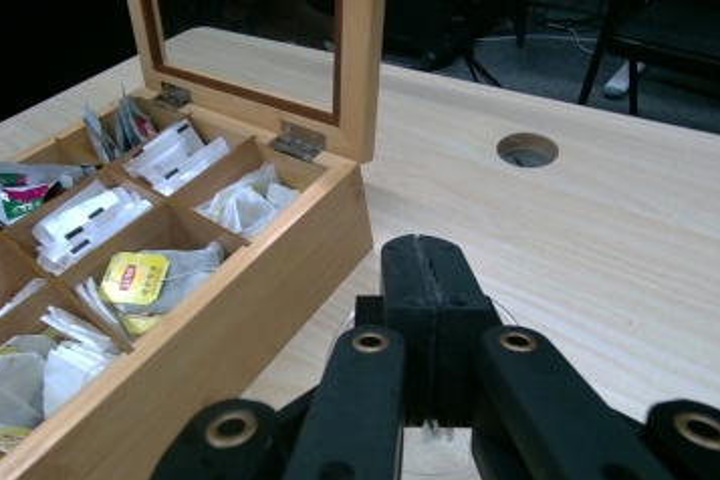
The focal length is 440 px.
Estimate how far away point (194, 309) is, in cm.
19.6
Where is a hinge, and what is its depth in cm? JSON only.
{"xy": [299, 142], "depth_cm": 27.9}
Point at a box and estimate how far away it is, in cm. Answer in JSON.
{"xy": [192, 362], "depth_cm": 20.4}
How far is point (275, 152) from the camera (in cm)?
28.1
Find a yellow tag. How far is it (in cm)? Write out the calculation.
Location: (134, 277)
Endpoints: (106, 275), (162, 280)
Size in pixels = sqrt((162 - 106)^2 + (280 - 275)^2) = 56 px
Physical size ≈ 3.1 cm
Depth = focal length * physical size / size in pixels = 440 * 3.1 / 56 = 24.4 cm
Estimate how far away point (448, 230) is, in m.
0.316
